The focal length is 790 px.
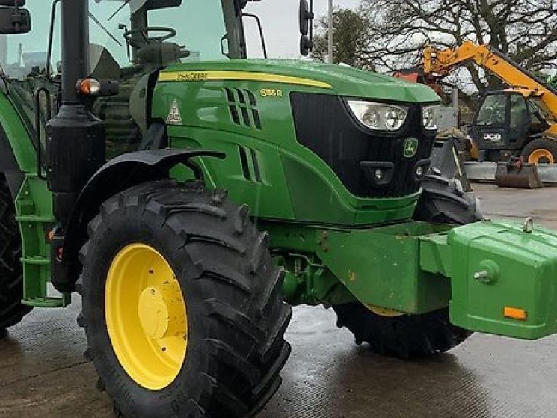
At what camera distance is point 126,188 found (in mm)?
3847

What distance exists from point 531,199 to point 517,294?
37.5 feet

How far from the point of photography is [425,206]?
4.25 metres

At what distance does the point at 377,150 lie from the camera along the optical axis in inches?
144

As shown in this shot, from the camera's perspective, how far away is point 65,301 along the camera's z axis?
4286 mm

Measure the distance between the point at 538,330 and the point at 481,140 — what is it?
1520 centimetres

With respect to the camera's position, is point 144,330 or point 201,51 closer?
point 144,330

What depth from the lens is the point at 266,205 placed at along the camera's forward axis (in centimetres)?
382

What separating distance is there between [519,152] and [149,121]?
14476mm

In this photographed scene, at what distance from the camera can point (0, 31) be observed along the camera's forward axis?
384 cm

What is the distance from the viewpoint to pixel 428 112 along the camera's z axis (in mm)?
3908

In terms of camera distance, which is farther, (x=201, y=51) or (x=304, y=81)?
(x=201, y=51)

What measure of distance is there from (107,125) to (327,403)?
1904 mm

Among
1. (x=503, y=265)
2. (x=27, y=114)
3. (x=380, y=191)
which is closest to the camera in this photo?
(x=503, y=265)

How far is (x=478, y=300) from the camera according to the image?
3.25m

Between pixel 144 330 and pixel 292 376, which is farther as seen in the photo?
pixel 292 376

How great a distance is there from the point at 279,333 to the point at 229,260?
362mm

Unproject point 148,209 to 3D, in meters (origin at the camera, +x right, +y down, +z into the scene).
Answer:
(-0.56, 0.00, 3.42)

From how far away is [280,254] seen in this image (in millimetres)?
4010

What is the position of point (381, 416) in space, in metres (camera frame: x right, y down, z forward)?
(0.49, 0.99, 3.85)

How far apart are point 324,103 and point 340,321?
5.70ft

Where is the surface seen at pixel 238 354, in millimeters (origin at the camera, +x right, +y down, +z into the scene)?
(-157, 578, 3186)

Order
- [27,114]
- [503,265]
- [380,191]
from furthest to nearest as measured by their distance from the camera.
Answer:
[27,114]
[380,191]
[503,265]
